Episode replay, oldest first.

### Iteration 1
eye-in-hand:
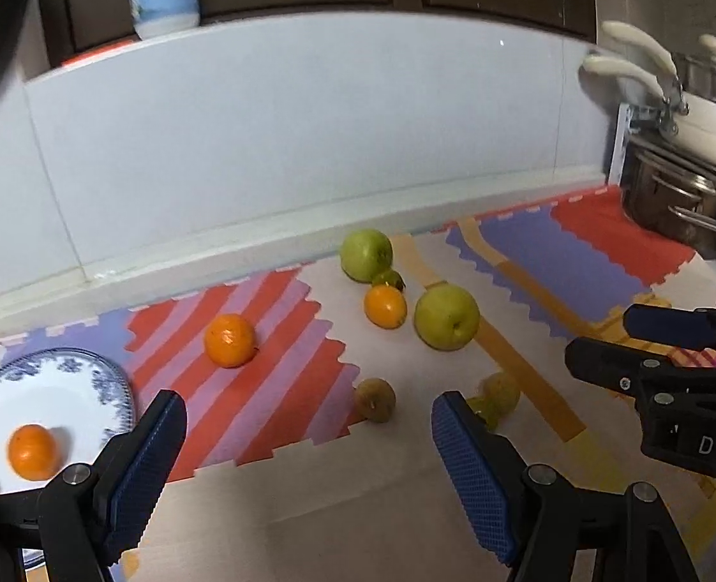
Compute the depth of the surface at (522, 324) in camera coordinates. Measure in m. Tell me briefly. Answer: Around 0.320 metres.
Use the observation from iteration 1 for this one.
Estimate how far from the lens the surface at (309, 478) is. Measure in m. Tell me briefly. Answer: Somewhere near 0.213 metres.
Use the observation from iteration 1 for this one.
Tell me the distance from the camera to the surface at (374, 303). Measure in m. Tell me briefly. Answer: 0.313 metres from the camera.

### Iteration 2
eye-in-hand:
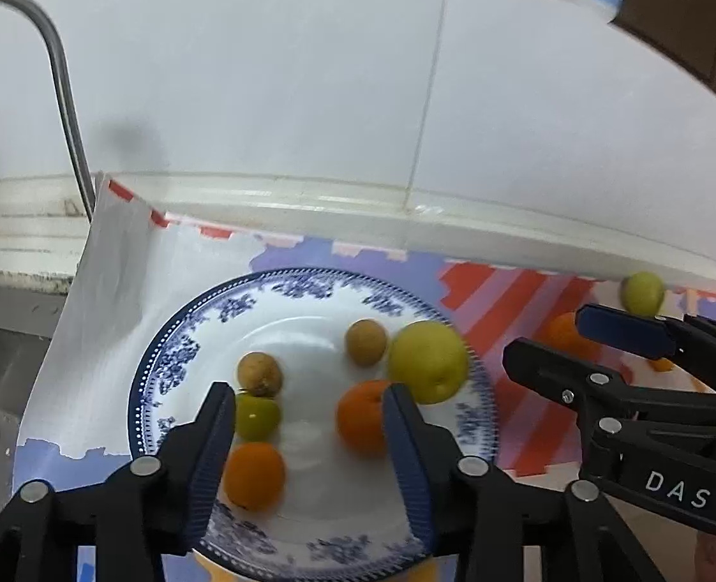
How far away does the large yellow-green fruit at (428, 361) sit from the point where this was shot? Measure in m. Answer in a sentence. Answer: It's about 0.213 metres away.
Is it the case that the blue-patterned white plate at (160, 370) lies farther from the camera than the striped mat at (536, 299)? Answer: No.
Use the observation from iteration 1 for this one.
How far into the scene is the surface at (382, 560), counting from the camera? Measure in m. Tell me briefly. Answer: Looks like 0.171 metres.
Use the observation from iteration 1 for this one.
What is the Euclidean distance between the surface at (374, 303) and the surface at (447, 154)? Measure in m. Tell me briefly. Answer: Estimated: 0.204 metres.
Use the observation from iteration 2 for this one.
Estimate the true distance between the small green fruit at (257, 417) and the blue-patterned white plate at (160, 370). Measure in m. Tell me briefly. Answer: Roughly 0.072 metres.
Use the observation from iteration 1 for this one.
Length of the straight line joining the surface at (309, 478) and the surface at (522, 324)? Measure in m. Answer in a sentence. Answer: I'd say 0.218 metres.
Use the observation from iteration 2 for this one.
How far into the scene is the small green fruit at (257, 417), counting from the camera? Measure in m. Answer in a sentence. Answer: The depth is 0.192 metres.
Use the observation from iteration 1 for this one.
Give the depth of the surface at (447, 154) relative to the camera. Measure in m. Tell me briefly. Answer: 0.407 metres from the camera.
